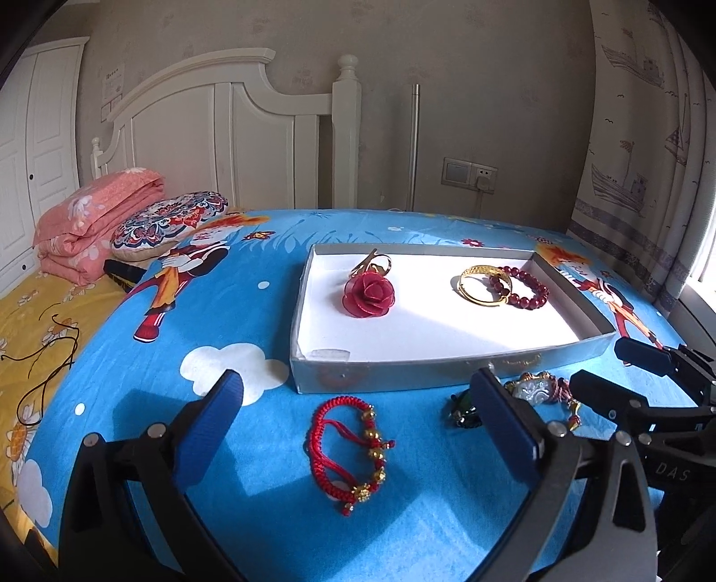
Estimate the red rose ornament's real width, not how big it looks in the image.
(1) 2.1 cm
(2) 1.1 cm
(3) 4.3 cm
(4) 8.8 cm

3

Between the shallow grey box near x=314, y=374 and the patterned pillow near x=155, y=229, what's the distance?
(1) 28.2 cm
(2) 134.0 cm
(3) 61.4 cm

3

